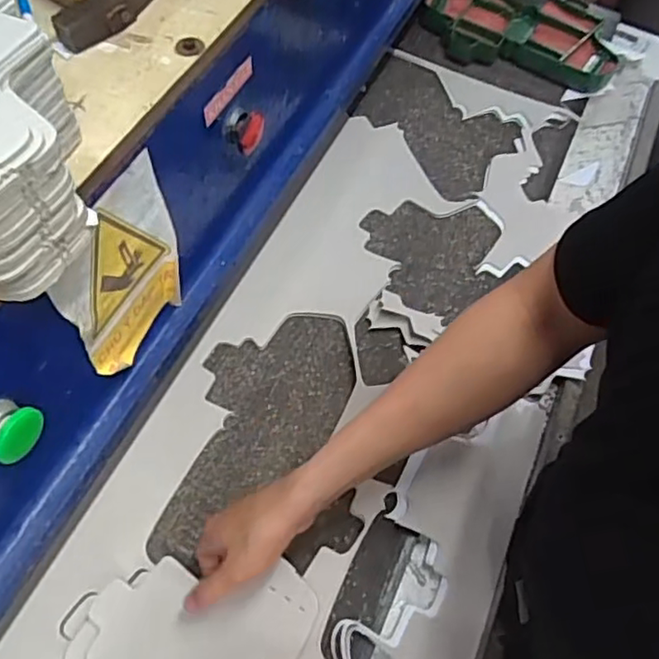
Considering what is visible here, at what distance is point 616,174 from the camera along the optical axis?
0.909 metres

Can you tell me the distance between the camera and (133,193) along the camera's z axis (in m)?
0.483

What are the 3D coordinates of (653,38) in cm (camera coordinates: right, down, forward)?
(55.7, -50.0, 106.0)

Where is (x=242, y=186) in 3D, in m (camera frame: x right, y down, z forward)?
(-0.089, -0.148, 0.663)

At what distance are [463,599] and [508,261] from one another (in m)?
0.406

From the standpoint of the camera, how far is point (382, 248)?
2.598 feet

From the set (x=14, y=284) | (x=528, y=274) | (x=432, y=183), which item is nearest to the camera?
(x=14, y=284)

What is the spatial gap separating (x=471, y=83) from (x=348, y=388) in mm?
543

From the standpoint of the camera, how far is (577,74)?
37.70 inches

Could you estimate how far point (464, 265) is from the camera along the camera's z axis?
0.790 metres

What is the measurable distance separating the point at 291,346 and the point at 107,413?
0.753 feet

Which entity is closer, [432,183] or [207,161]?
[207,161]

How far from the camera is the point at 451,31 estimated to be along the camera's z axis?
968 millimetres

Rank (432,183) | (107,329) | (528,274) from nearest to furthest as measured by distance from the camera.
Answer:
(528,274)
(107,329)
(432,183)

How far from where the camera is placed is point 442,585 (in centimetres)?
60.9

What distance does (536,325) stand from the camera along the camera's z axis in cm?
45.5

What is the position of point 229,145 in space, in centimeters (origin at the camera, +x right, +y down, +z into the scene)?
(-9.1, -16.8, 58.7)

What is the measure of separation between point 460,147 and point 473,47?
0.631 ft

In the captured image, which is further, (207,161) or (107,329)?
(207,161)

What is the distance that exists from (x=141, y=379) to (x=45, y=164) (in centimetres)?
26.7

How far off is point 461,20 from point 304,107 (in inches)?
15.39

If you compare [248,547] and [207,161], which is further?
[207,161]

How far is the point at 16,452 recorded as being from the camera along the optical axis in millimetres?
434
